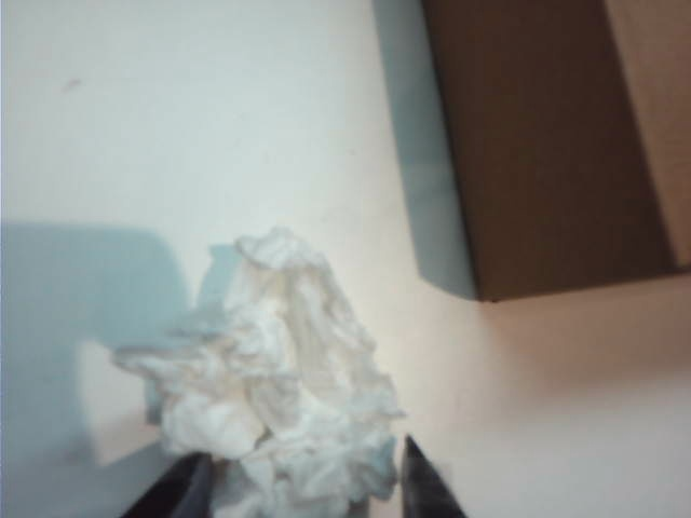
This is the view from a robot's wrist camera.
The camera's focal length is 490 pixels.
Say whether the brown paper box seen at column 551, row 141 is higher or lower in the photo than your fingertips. In the photo, the brown paper box seen at column 551, row 141 appears higher than the fingertips.
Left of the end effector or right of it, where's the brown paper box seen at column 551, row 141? The answer is right.
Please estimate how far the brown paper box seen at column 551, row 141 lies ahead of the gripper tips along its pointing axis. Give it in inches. Roughly 1.3 inches ahead of the tips.
